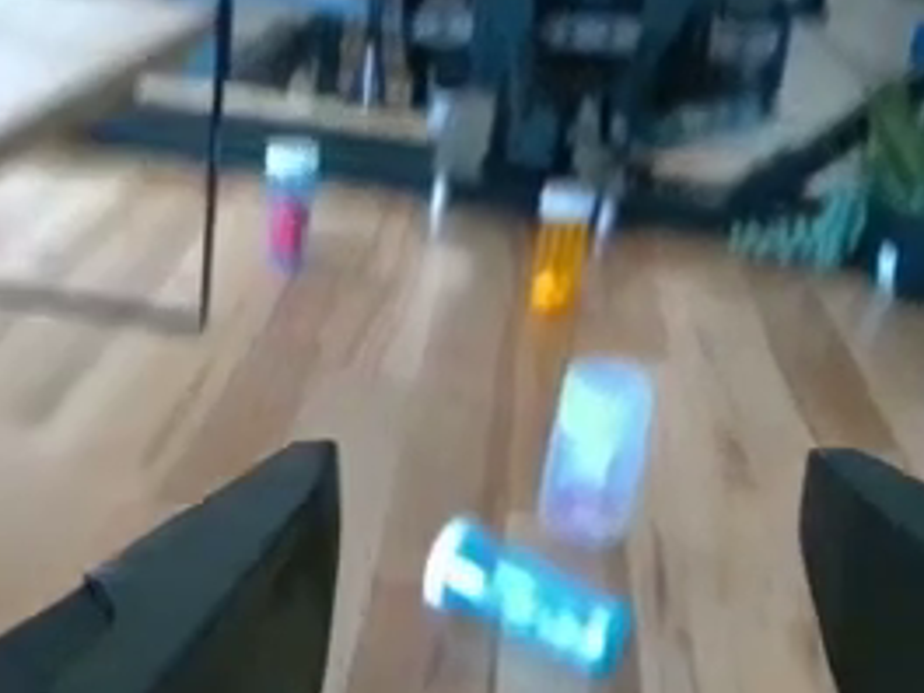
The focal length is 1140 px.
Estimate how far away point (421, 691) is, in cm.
33.2
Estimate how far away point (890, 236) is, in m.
0.673
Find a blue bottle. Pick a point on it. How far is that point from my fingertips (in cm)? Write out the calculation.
Where the fingertips would meet: at (595, 501), depth ~ 11.0 cm
Blue bottle: at (488, 579), depth ~ 35.9 cm
Forward = object depth - fingertip depth = 35.9 - 11.0 = 24.9 cm
Right of the fingertips ~ -1.1 cm
Down from the fingertips ~ 6.8 cm
Straight-line distance = sqrt(forward**2 + right**2 + down**2) = sqrt(24.9**2 + (-1.1)**2 + 6.8**2) = 25.8 cm
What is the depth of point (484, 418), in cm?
48.6
